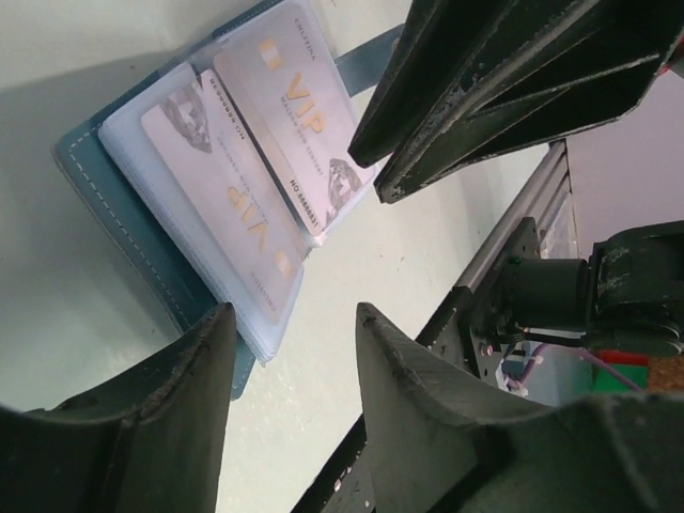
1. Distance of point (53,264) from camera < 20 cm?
yep
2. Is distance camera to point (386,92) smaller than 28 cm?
yep
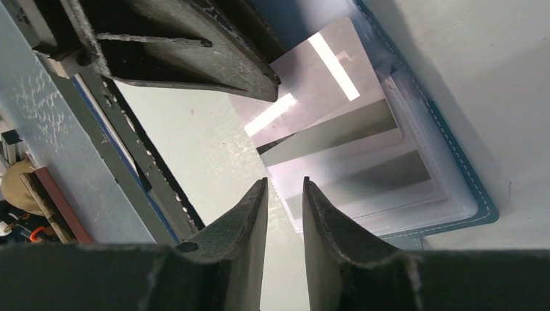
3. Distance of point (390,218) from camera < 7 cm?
nope
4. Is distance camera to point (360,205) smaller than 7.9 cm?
nope
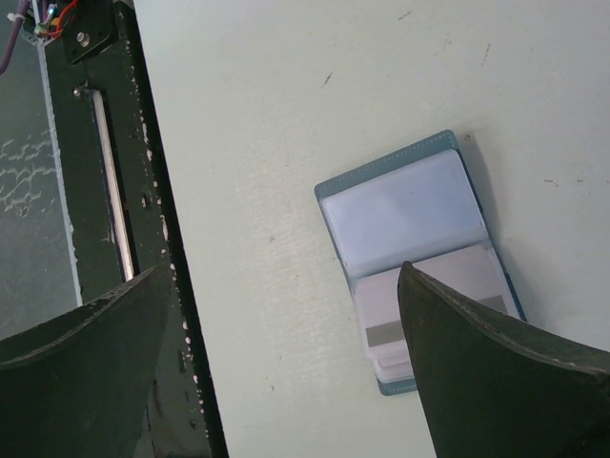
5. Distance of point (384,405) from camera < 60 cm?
yep
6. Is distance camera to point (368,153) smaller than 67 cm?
yep
